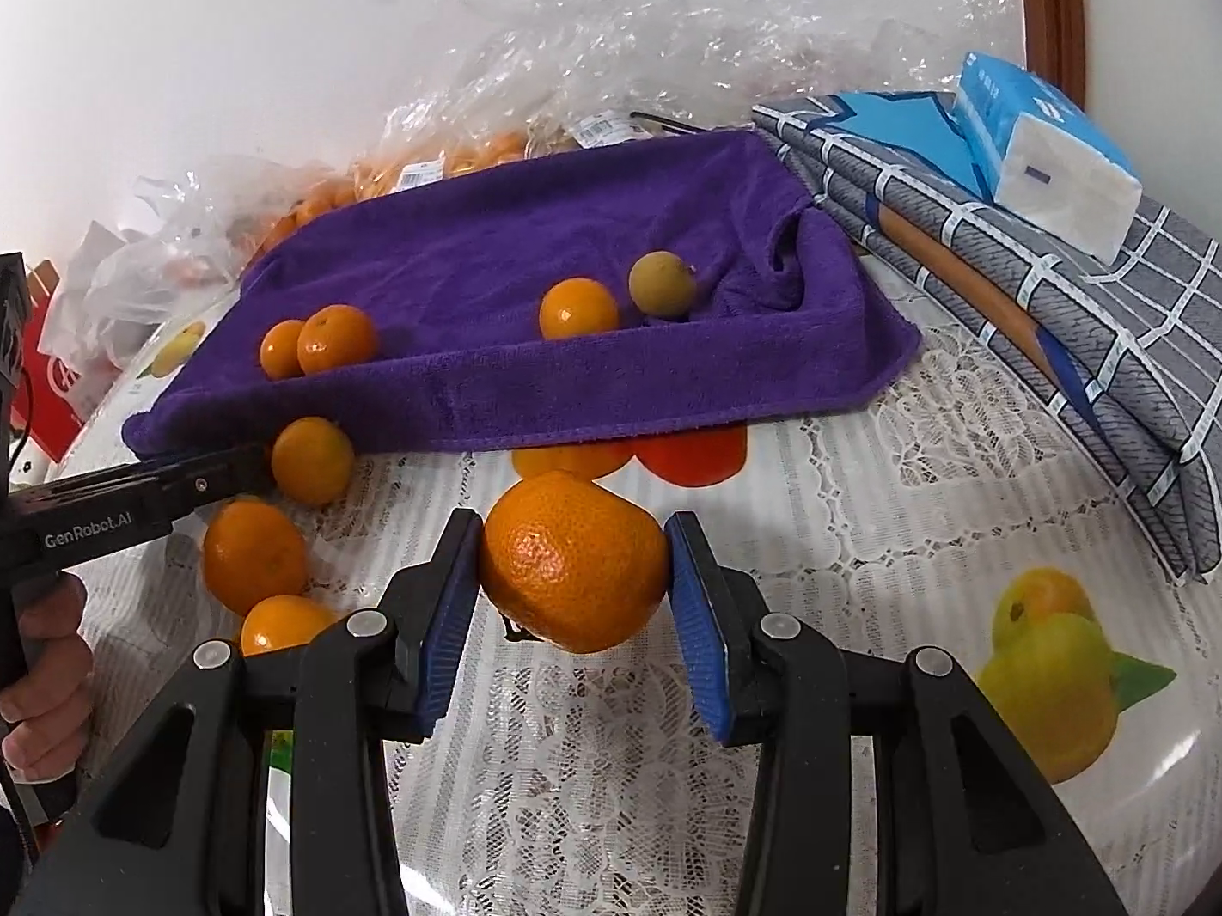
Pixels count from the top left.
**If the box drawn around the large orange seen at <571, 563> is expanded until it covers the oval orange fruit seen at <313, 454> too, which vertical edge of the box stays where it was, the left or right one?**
right

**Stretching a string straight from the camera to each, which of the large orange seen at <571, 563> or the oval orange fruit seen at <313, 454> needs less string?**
the large orange

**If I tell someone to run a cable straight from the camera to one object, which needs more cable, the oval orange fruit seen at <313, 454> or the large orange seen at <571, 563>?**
the oval orange fruit

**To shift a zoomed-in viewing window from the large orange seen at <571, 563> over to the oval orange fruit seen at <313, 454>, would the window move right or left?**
left

